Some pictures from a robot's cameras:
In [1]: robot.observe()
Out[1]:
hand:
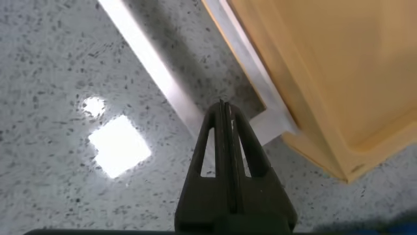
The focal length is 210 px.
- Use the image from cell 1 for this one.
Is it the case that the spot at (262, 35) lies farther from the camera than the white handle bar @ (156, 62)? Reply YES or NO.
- NO.
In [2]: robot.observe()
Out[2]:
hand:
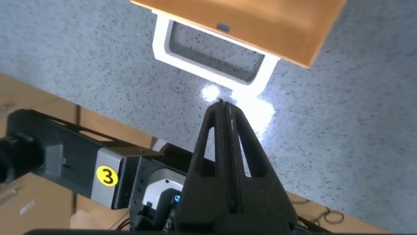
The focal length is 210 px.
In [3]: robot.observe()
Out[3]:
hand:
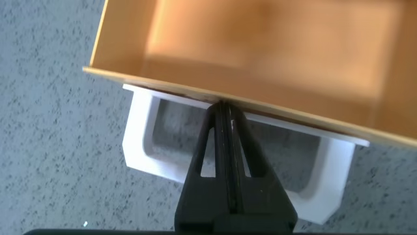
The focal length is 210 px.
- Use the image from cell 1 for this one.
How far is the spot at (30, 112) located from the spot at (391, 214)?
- Estimated: 0.34m.
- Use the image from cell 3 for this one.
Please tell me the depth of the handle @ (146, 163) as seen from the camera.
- That's 0.15m.
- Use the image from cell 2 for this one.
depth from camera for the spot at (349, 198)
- That's 0.31m.
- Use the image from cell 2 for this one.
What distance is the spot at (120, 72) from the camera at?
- 0.32m or so.
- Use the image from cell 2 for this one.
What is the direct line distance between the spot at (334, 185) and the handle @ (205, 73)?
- About 0.24m, straight-line.
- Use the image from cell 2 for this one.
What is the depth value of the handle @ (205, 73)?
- 0.27m, roughly.
